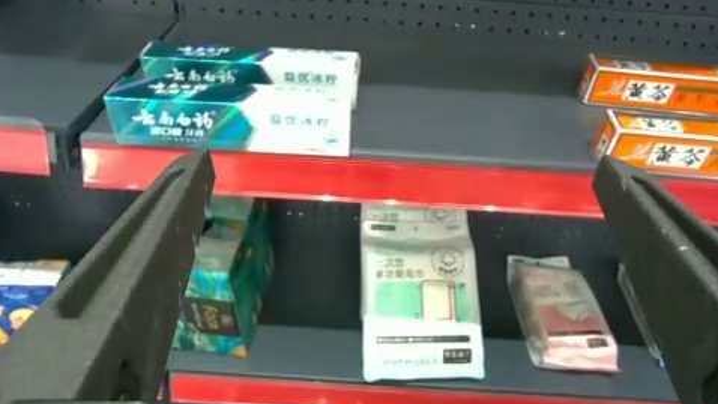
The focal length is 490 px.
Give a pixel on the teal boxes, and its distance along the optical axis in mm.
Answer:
(251, 93), 419 mm

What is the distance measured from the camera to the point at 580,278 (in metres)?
0.82

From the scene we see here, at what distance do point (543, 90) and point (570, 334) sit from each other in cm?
39.4

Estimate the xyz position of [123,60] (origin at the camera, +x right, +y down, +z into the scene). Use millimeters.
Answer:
(-255, -153, 537)

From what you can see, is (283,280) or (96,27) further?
(283,280)

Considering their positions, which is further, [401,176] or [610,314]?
[610,314]

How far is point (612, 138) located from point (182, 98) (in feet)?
1.23

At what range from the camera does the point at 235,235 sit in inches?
25.05

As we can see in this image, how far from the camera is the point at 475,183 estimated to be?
0.44 meters

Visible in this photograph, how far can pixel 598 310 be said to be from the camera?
0.77m

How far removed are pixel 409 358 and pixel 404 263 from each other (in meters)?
0.13

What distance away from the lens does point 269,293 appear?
800 millimetres

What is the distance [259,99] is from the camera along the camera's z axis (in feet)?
1.36

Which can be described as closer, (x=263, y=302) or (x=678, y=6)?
(x=678, y=6)

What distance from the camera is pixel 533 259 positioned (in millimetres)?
882

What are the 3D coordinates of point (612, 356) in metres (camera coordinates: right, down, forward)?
(0.378, 0.231, 0.724)

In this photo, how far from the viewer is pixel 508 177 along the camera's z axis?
0.44m

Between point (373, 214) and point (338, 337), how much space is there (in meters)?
0.20
